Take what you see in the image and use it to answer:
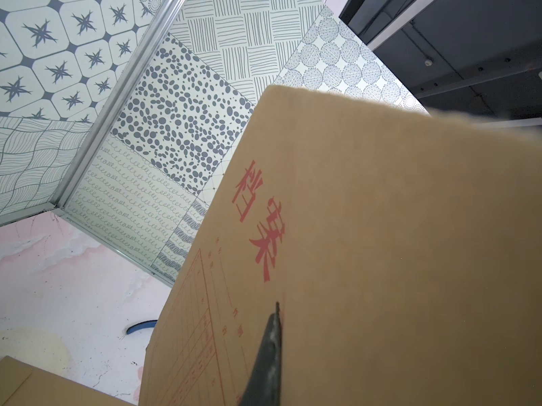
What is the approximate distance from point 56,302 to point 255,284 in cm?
64.5

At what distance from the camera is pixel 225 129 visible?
0.73 meters

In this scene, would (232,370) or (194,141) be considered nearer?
(232,370)

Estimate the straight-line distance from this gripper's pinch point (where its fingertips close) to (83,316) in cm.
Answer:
64.0

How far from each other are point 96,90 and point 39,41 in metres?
0.20

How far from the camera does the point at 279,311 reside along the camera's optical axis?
3.44 inches

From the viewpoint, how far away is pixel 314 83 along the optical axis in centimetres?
69.1

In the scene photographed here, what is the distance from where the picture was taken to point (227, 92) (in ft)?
2.30

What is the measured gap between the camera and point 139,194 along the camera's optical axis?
780 mm

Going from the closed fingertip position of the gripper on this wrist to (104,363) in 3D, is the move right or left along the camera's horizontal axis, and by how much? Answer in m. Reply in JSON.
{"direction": "left", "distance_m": 0.346}

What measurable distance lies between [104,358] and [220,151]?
0.55m

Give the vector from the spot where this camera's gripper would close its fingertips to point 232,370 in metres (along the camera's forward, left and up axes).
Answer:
(0.008, 0.022, -0.022)

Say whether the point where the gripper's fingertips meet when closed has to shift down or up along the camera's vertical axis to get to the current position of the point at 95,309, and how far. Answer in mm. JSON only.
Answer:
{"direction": "down", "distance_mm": 187}

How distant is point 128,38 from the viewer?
606mm

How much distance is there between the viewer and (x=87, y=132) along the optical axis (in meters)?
0.70

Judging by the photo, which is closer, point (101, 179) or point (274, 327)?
point (274, 327)

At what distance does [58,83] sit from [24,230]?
1.167ft

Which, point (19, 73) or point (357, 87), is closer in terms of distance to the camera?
point (19, 73)

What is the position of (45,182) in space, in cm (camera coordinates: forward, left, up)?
(68.2, 63.8, 5.7)

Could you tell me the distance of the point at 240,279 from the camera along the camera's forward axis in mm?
118

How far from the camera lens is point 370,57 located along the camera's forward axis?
26.41 inches

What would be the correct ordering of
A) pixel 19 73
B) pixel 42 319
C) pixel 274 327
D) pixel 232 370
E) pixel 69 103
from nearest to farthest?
1. pixel 274 327
2. pixel 232 370
3. pixel 19 73
4. pixel 42 319
5. pixel 69 103

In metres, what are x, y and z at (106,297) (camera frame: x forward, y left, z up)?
(0.608, 0.416, -0.223)

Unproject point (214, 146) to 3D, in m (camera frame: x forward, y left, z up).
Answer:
(0.740, 0.180, 0.171)

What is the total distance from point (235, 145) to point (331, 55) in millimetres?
391

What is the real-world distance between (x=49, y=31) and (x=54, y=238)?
467mm

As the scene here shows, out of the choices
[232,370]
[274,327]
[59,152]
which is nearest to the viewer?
[274,327]
